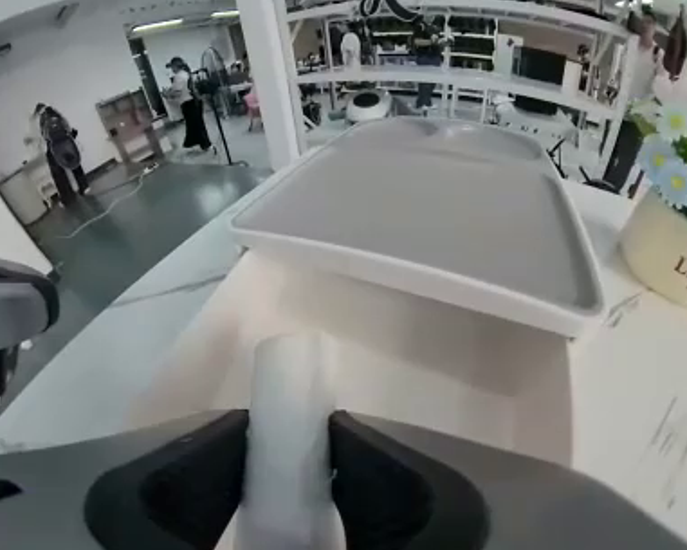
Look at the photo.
Query: What is the depth value of the point at <110, 357> in mm? Leave out the unit.
Result: 180
Query: Estimate depth: the point at <274, 347>. I need it in mm. Leave out the unit.
Result: 97
Query: Measure the point at <312, 141> to the point at <91, 201>, straight line. I need it in mm. Leave out the unit.
Result: 3016
Query: What is the true 3D distance from the point at <78, 357> to the point at <278, 451> in mm? Leave out the unit.
Result: 244
